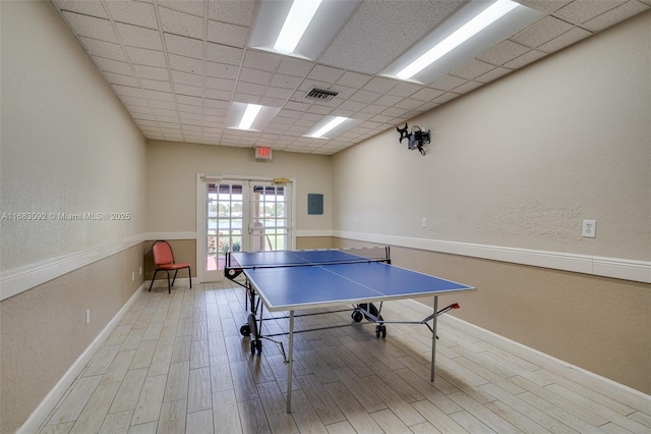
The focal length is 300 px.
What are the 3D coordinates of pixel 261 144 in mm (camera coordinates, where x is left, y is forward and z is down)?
(1195, 5582, -1367)

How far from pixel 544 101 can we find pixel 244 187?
4.89 meters

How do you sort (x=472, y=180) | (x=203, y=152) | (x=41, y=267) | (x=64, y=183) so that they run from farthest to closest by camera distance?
(x=203, y=152) > (x=472, y=180) > (x=64, y=183) > (x=41, y=267)

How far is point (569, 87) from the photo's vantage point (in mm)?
2379

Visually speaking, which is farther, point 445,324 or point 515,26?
point 445,324

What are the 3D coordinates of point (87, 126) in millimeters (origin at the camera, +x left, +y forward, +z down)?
(2035, 2545, -771)

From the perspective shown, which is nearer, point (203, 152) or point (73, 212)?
point (73, 212)

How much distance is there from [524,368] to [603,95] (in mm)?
2205

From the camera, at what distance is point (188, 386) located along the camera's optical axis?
2.19 m

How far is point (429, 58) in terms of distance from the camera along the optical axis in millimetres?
2629

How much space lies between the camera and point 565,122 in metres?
2.41

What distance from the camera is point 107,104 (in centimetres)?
305

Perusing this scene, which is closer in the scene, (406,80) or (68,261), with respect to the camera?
(68,261)

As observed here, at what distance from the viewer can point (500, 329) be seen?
289 centimetres

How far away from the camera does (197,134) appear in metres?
4.95

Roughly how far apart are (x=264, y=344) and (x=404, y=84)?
9.77 feet

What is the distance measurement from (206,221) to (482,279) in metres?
4.74

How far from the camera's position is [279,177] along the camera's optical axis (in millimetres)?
6152

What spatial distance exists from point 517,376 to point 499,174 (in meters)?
1.79

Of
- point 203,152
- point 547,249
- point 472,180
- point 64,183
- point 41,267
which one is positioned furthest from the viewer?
point 203,152

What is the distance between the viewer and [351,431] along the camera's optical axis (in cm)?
174

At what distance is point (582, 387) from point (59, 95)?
4290 millimetres

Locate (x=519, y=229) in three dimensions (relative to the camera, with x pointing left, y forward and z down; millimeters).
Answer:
(-1793, 2748, 118)
